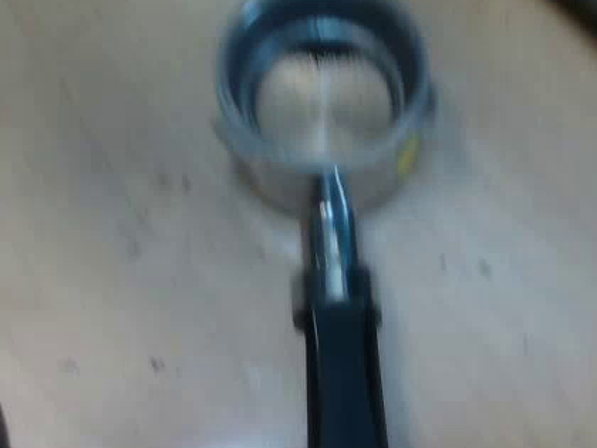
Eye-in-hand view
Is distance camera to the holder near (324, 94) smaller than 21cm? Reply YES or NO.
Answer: NO
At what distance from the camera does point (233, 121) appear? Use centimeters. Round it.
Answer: About 23cm
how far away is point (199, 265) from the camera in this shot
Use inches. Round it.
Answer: About 10in
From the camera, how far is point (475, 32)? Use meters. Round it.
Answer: About 0.29m
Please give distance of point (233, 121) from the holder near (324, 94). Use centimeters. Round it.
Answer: About 5cm
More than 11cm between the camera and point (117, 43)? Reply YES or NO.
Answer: YES
